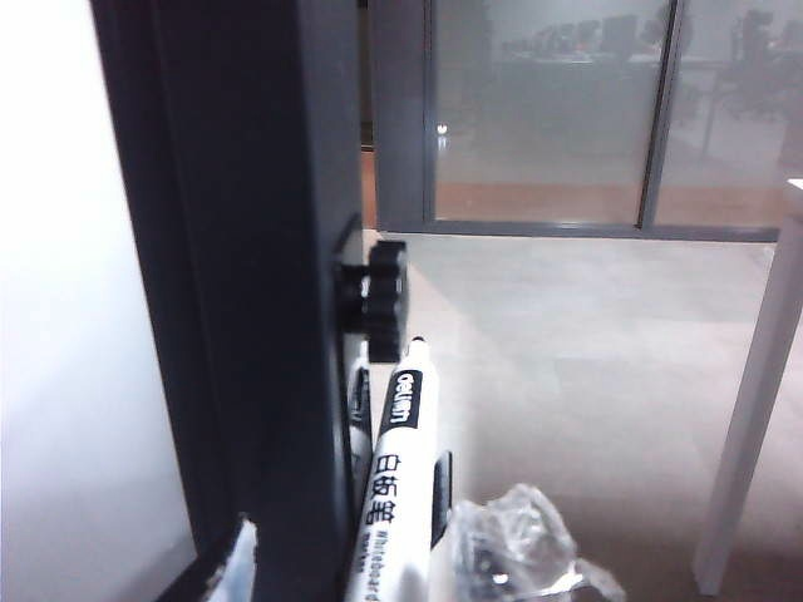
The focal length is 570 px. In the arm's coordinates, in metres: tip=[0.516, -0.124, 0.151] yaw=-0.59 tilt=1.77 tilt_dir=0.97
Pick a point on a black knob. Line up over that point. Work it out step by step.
Black knob: pixel (380, 301)
Where the gripper would land: (355, 521)
Gap right in the image: about 0.004 m
Gap up in the image: about 0.010 m
Image right, in the arm's axes = (cos(yaw), sin(yaw)) = (cos(-0.59), sin(-0.59)) = (0.831, -0.556)
Image up, in the arm's axes = (-sin(yaw), cos(yaw)) = (0.556, 0.831)
Move = gap right * image right + gap up * image up = 0.004 * (0.831, -0.556) + 0.010 * (0.556, 0.831) = (0.009, 0.006) m
Target = tip + move = (0.516, -0.124) + (0.009, 0.006) = (0.525, -0.118) m
Distance to move = sqrt(0.009^2 + 0.006^2) = 0.011 m
Lined up already (within 0.02 m)? 0.011 < 0.02, so yes
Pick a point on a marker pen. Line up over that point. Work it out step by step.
Marker pen: pixel (402, 483)
Where the gripper would land: (355, 521)
Gap right in the image: about 0.007 m
Gap up in the image: about 0.019 m
Image right, in the arm's axes = (cos(yaw), sin(yaw)) = (cos(-0.59), sin(-0.59)) = (0.831, -0.556)
Image up, in the arm's axes = (-sin(yaw), cos(yaw)) = (0.556, 0.831)
Move = gap right * image right + gap up * image up = 0.007 * (0.831, -0.556) + 0.019 * (0.556, 0.831) = (0.016, 0.012) m
Target = tip + move = (0.516, -0.124) + (0.016, 0.012) = (0.532, -0.112) m
Distance to move = sqrt(0.016^2 + 0.012^2) = 0.02000 m
Lined up already (within 0.02 m)? 0.02000 >= 0.02, so no
